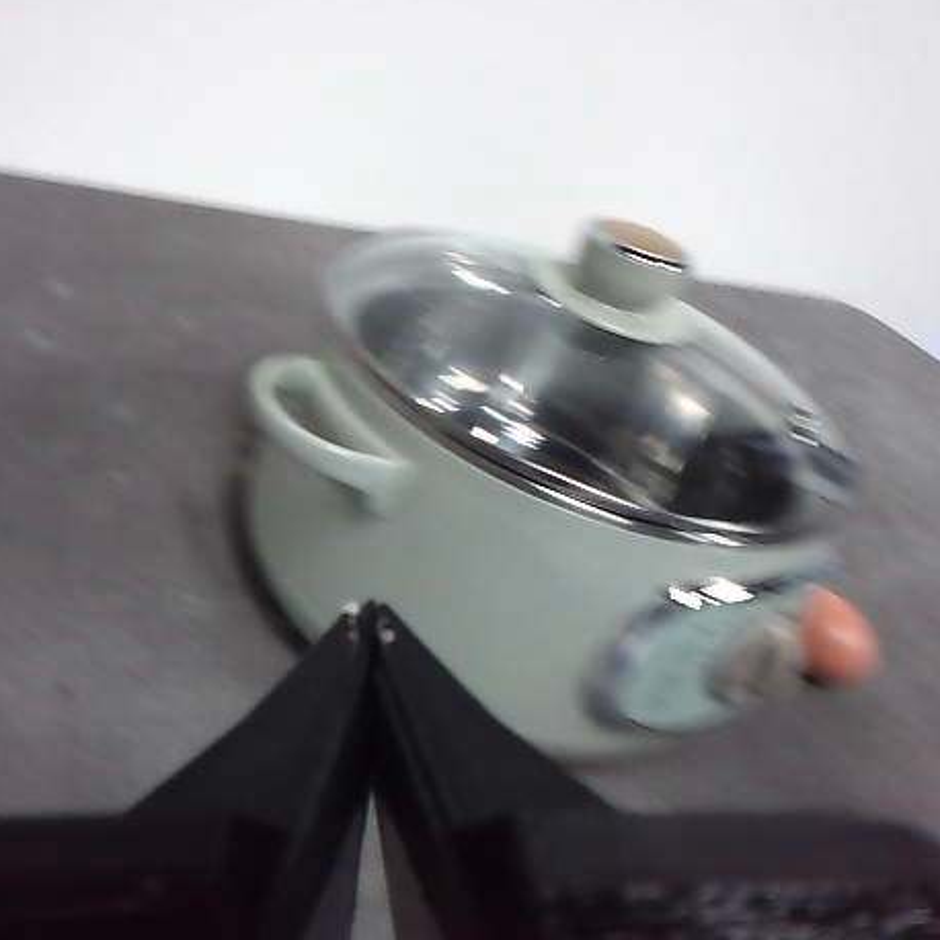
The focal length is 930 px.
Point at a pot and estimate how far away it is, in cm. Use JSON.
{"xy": [505, 483], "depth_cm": 30.7}
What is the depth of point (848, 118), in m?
0.99
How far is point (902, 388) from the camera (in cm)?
94.6
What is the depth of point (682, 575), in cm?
31.4
